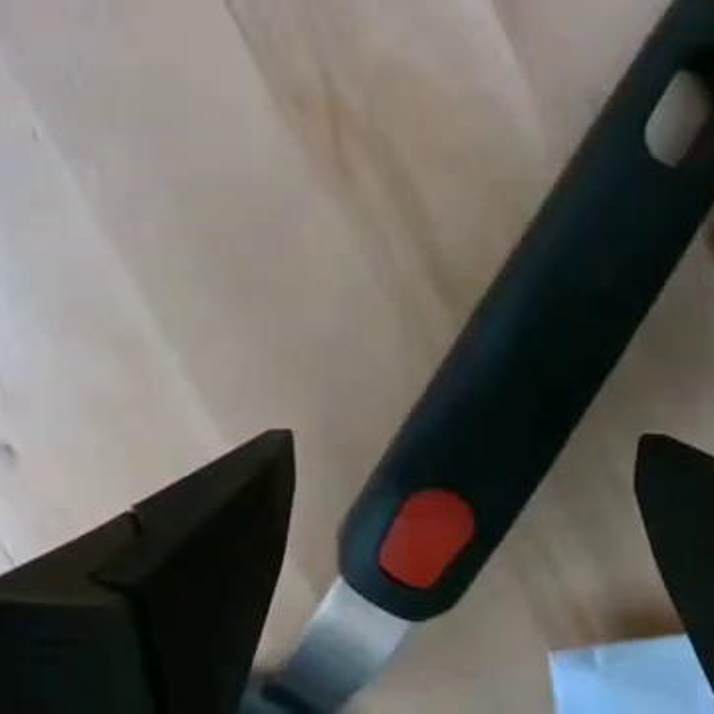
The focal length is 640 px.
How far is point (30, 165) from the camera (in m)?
0.130
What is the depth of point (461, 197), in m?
0.120
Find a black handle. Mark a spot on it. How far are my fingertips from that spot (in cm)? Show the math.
Where the fingertips would meet: pixel (474, 475), depth ≈ 11.0 cm
Black handle: pixel (580, 280), depth ≈ 9.9 cm
Forward = object depth - fingertip depth = 9.9 - 11.0 = -1.1 cm
Right of the fingertips ≈ 1.5 cm
Down from the fingertips ≈ -3.2 cm
Straight-line distance = √(forward² + right² + down²) = √((-1.1)² + 1.5² + (-3.2)²) = 3.7 cm
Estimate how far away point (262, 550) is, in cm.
8.6
